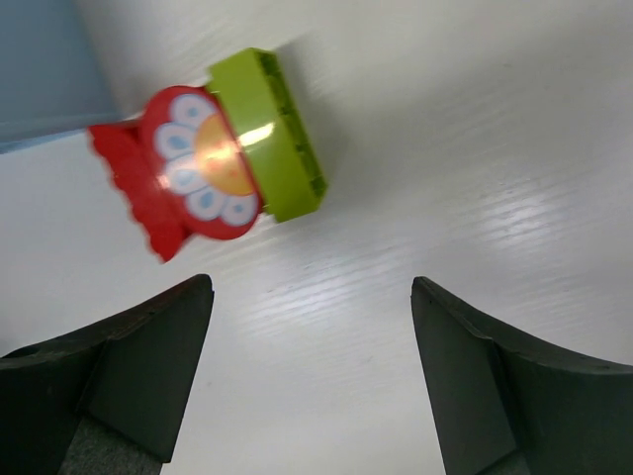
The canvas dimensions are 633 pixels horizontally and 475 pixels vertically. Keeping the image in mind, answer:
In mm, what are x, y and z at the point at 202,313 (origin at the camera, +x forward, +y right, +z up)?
(139, -44, -28)

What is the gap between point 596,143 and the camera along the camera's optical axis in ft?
0.519

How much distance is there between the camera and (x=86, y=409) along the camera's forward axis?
73mm

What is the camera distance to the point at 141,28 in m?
0.167

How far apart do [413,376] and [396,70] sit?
0.158 meters

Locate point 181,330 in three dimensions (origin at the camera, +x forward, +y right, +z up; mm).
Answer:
(119, -44, -29)

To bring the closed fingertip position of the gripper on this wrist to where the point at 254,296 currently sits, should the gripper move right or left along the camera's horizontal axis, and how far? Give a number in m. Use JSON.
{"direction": "left", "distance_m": 0.032}

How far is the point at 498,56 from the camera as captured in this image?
15.2cm

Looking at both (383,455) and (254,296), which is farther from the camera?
(383,455)

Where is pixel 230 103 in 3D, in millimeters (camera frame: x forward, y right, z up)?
(142, -35, 48)

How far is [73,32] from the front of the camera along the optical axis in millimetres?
163

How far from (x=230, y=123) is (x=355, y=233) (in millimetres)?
77

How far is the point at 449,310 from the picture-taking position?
0.348ft

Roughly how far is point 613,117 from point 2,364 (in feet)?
0.669

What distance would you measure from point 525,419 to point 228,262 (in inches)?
6.47

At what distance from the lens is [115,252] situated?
212 millimetres

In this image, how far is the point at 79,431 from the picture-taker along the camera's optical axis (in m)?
0.071

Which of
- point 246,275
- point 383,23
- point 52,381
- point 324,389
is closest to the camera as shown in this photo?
point 52,381

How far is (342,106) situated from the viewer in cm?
16.7

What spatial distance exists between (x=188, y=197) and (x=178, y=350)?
6.6cm

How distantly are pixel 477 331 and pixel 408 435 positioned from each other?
17.2cm

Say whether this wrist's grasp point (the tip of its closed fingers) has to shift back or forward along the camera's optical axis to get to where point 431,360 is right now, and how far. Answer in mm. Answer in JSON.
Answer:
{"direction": "back", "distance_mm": 28}

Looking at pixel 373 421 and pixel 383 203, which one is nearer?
pixel 383 203

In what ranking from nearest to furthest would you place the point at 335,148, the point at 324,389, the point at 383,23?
the point at 383,23, the point at 335,148, the point at 324,389

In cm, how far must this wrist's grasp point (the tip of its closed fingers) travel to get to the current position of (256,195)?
4.1

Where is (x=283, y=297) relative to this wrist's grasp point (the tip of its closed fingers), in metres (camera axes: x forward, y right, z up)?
(0.058, -0.017, -0.014)

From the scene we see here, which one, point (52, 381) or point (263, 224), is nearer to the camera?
point (52, 381)
